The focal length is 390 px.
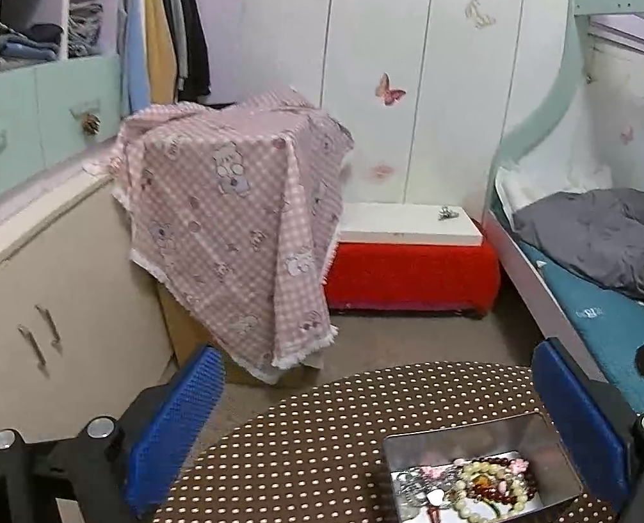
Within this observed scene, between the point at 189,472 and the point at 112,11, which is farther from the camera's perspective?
the point at 112,11

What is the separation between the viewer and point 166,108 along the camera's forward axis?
1042 mm

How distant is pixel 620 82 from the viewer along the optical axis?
1.308 metres

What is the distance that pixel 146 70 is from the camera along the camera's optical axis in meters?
0.982

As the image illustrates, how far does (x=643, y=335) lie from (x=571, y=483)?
92.2 centimetres

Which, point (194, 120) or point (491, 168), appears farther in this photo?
point (491, 168)

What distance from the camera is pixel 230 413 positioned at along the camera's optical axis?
1.184 m

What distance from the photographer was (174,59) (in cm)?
108.9

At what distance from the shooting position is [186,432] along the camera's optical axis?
92 millimetres

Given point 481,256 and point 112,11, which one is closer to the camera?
point 112,11

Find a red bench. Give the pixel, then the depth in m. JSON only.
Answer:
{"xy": [414, 268], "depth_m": 1.460}

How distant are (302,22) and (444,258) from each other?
42.47 inches

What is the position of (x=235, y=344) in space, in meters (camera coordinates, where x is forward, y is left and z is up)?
(1.124, 0.254, -0.240)

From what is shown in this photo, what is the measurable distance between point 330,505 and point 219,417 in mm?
990

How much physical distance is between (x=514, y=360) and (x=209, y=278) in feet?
3.722

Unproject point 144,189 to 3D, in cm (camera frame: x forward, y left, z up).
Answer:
(94.8, 46.7, 17.8)

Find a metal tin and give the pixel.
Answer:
(558, 457)

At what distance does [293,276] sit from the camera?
95.8cm

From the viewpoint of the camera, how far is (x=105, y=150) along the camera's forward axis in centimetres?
93.4
